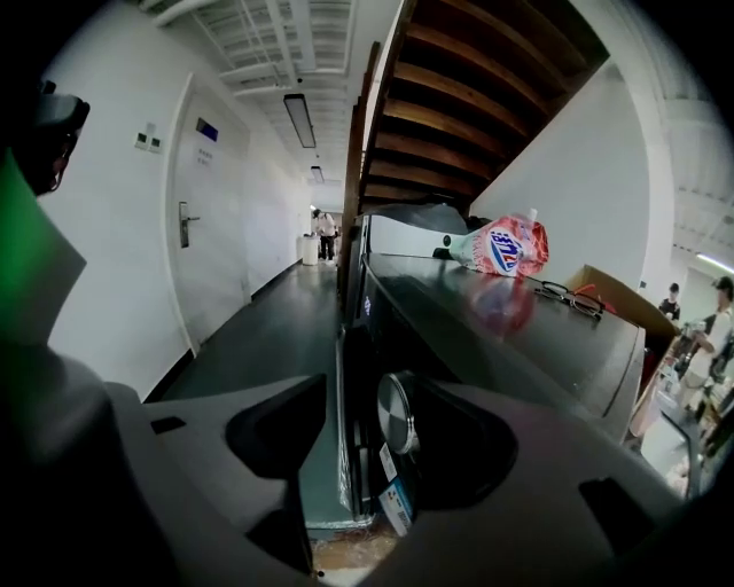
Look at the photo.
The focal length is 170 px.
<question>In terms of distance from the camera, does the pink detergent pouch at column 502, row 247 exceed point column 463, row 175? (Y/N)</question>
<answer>N</answer>
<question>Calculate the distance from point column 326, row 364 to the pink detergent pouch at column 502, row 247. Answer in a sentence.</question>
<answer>The pink detergent pouch at column 502, row 247 lies at a distance from point column 326, row 364 of about 1.22 metres.</answer>
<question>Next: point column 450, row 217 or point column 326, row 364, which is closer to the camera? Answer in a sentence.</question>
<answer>Of point column 450, row 217 and point column 326, row 364, the lower depth value goes to point column 450, row 217.</answer>
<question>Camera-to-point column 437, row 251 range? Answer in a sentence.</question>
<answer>From the viewpoint of this photo, point column 437, row 251 is 0.74 metres away.</answer>
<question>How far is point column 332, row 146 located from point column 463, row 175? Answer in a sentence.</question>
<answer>The estimated distance from point column 463, row 175 to point column 332, row 146 is 2.51 metres.</answer>
